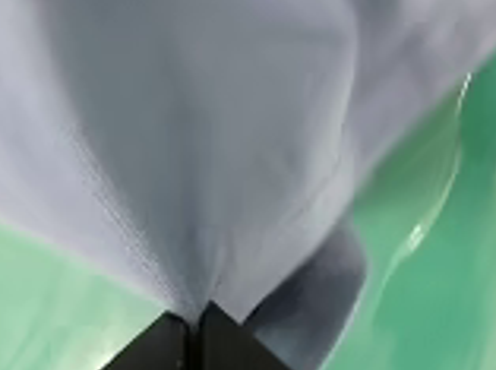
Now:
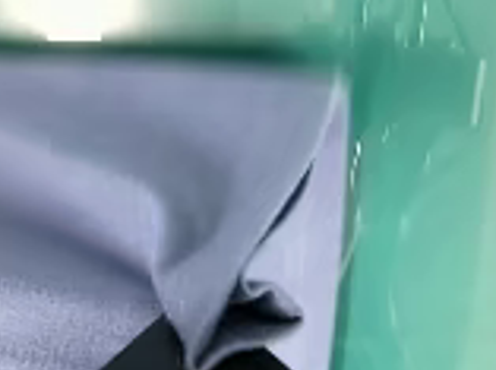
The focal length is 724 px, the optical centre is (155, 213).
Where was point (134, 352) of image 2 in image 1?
on the gripper
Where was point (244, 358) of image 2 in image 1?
on the gripper
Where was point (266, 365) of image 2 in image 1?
on the gripper
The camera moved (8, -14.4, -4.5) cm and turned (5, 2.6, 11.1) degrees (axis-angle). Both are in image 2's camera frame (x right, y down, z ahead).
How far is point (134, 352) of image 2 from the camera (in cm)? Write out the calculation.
In image 1: it moves with the camera, so can't triangulate
Depth by eye ~ 13.6 cm
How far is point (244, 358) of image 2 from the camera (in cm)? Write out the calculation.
In image 1: it moves with the camera, so can't triangulate
Depth by eye ~ 13.6 cm
